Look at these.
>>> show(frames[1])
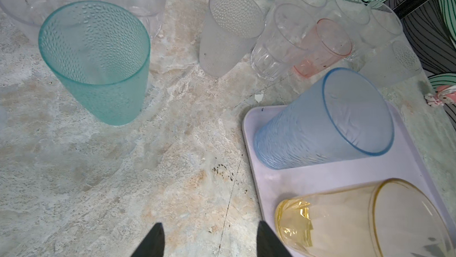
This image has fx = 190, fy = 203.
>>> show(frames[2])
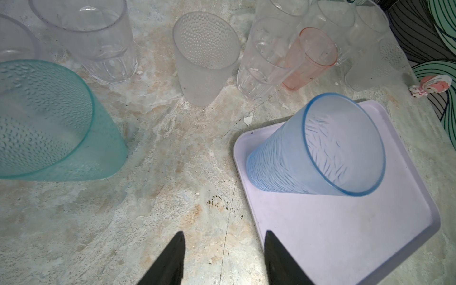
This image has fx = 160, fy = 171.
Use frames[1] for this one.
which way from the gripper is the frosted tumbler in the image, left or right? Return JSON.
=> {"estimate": "right"}
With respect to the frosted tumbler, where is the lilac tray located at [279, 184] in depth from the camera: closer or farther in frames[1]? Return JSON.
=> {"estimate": "farther"}
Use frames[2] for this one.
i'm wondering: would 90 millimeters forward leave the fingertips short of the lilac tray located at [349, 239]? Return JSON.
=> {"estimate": true}
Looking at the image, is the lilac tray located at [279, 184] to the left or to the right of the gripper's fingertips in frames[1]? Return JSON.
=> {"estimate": "right"}
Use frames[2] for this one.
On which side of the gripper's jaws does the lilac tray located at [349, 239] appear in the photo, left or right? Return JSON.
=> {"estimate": "right"}
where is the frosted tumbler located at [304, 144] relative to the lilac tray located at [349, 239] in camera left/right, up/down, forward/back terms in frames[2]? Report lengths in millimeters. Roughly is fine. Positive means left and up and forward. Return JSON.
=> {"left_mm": 147, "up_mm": 144, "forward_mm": -147}
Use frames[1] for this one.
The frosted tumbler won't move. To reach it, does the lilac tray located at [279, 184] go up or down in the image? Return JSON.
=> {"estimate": "up"}
